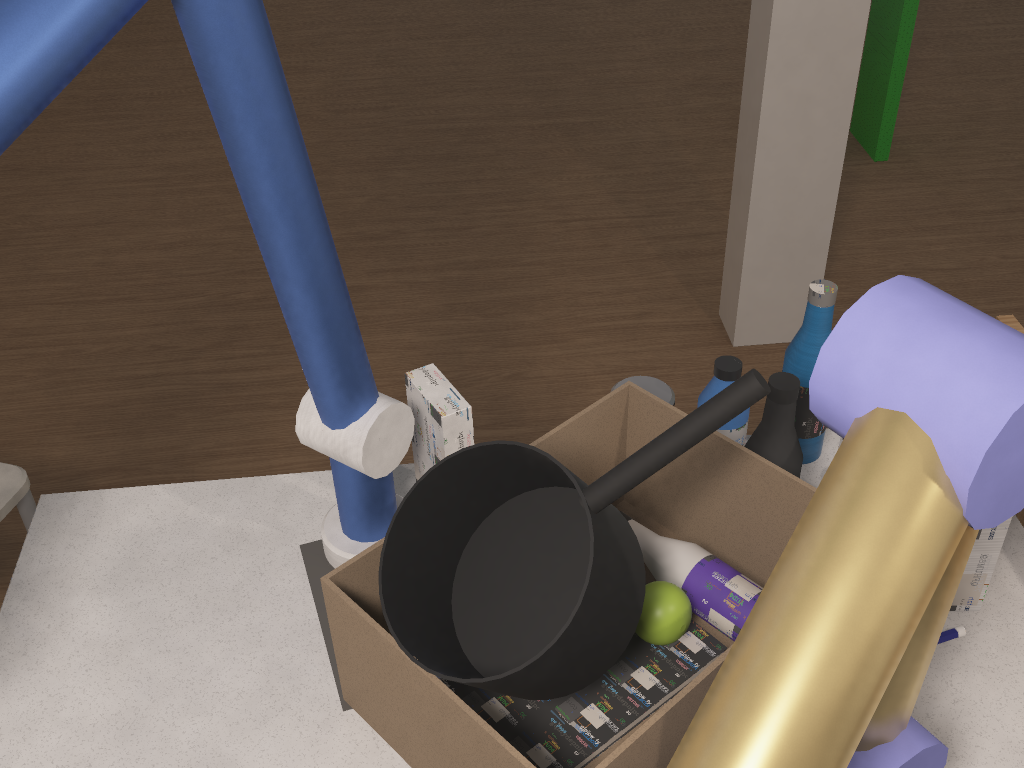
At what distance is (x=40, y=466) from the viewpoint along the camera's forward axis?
249.1 cm

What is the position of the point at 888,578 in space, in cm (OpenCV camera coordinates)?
(19.8, 10.3, 58.2)

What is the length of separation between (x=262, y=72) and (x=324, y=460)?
172.8 cm

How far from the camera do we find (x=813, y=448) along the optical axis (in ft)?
4.28

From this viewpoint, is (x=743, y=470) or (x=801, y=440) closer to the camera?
(x=743, y=470)

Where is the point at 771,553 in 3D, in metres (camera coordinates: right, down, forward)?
(0.263, 0.172, 1.117)

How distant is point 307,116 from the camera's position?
3969mm

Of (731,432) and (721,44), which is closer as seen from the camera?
(731,432)

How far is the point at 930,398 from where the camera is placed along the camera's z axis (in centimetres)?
60.1

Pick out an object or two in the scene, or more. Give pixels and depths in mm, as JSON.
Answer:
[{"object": "pot", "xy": [526, 560], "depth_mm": 1001}]

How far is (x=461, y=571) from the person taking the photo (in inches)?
40.54

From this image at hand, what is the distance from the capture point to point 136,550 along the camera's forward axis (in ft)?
4.04

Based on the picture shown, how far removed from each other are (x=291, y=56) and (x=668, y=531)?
369.0 cm

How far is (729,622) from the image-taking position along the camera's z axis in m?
1.07

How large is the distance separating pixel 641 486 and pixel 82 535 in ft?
2.08

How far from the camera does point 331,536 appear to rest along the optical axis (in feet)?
3.91

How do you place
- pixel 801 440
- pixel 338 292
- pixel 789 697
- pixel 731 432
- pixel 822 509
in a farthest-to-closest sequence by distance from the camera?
pixel 801 440
pixel 731 432
pixel 338 292
pixel 822 509
pixel 789 697

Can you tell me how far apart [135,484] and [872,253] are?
206.0 cm
